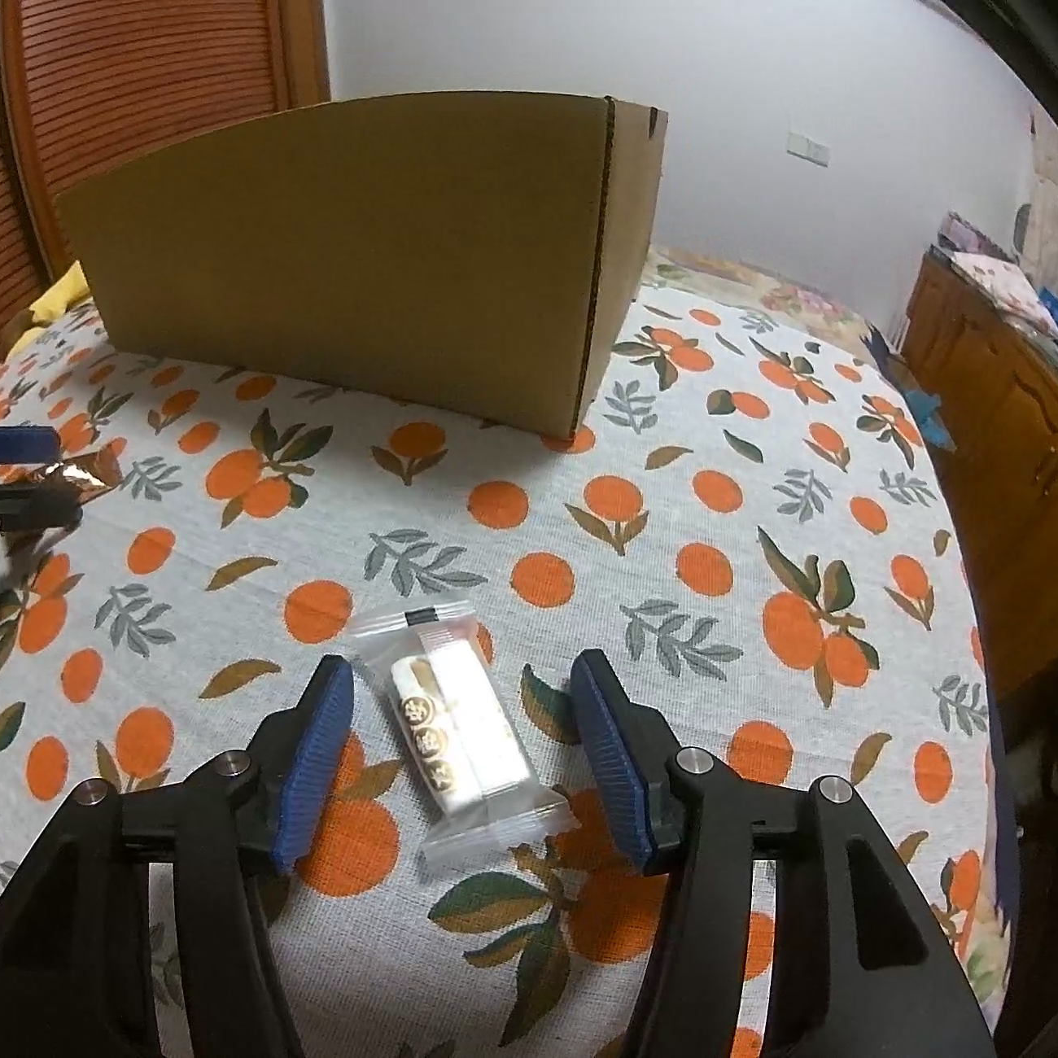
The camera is 12.0 cm above the table.
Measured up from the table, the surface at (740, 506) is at 0.0 cm.
